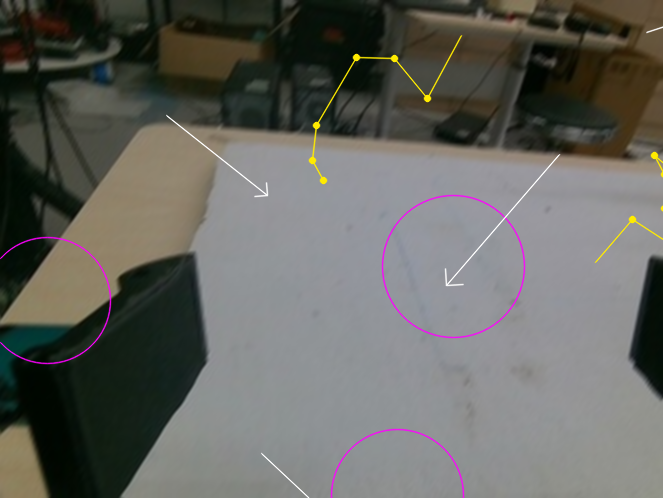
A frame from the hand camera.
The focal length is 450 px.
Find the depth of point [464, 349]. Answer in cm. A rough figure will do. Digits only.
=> 23
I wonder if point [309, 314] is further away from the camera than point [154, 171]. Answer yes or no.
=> No
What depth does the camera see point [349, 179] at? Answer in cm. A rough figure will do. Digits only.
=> 38
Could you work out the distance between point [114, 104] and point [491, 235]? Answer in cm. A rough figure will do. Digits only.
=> 232
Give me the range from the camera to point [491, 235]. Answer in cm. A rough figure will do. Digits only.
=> 33
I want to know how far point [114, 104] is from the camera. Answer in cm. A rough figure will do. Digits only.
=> 223
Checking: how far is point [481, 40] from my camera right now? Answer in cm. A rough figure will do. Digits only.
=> 226
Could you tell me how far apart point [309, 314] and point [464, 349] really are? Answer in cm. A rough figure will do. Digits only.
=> 9
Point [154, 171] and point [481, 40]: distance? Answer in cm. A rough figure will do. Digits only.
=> 231
